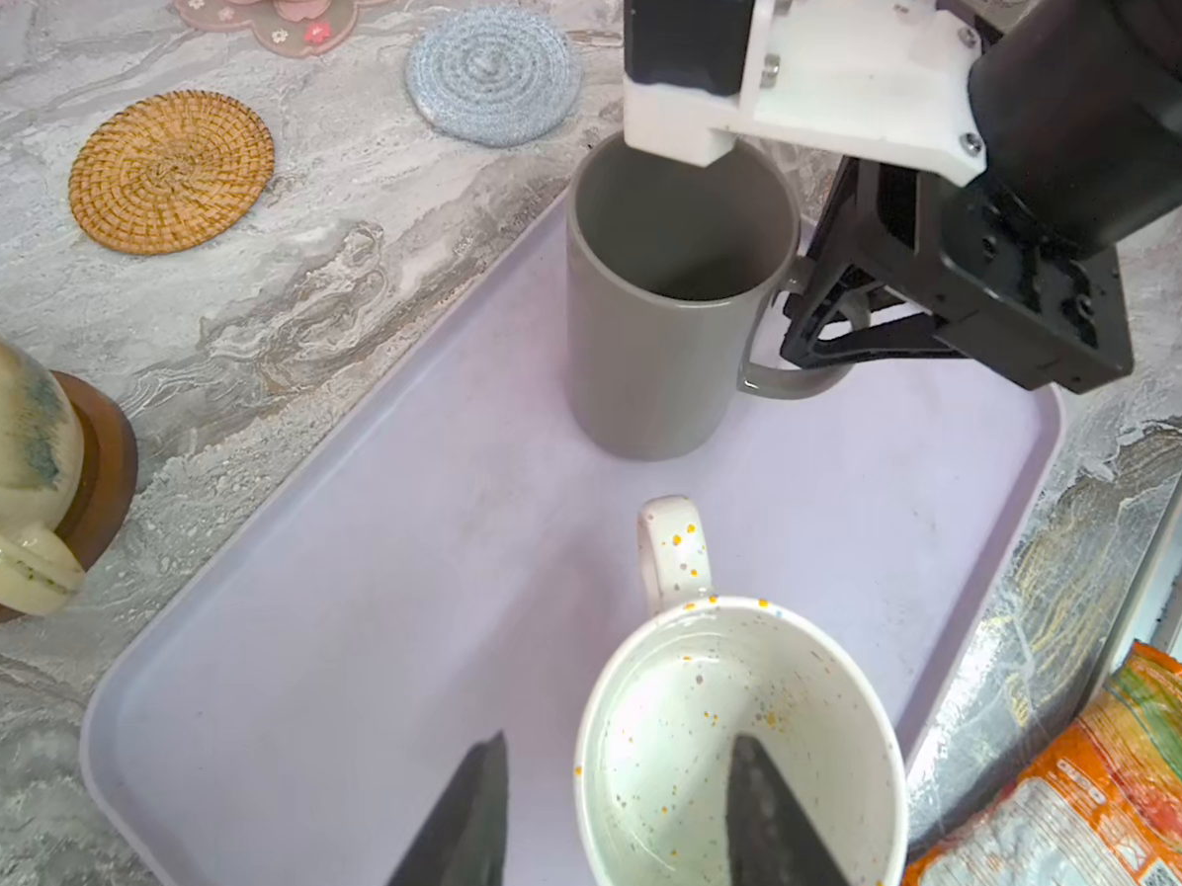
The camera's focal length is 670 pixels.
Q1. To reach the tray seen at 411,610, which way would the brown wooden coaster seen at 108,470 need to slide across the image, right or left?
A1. right

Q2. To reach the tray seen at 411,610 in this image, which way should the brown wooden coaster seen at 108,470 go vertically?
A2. down

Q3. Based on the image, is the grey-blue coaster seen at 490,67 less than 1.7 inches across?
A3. No.

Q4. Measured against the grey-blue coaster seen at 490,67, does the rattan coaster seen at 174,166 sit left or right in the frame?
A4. left

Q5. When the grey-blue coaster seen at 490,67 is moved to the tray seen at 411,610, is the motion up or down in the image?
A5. down

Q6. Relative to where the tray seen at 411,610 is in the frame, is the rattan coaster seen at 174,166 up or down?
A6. up

